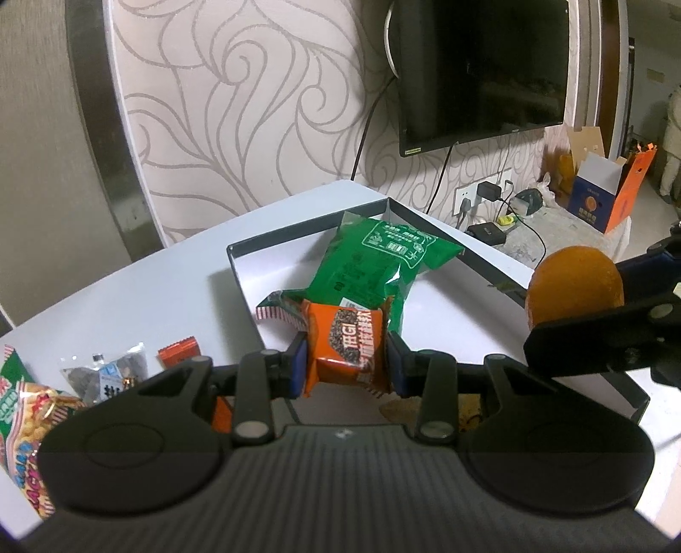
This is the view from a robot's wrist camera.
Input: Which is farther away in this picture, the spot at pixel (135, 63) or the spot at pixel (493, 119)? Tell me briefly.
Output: Probably the spot at pixel (493, 119).
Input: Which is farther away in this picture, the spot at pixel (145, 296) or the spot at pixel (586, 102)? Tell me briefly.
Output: Probably the spot at pixel (586, 102).
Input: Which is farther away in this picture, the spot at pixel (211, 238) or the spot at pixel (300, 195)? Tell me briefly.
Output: Probably the spot at pixel (300, 195).
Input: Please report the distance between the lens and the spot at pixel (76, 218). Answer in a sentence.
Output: The depth is 31.6 cm.
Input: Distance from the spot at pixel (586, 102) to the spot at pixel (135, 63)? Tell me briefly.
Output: 182.0 cm or so.
